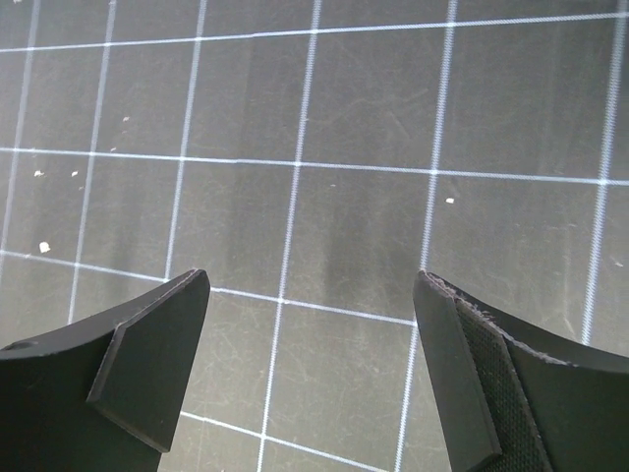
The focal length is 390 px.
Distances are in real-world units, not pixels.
pixel [278, 59] ↔ pixel [412, 207] distance - 165 mm
pixel [412, 207] camera depth - 278 mm
pixel [580, 49] range from camera - 250 mm
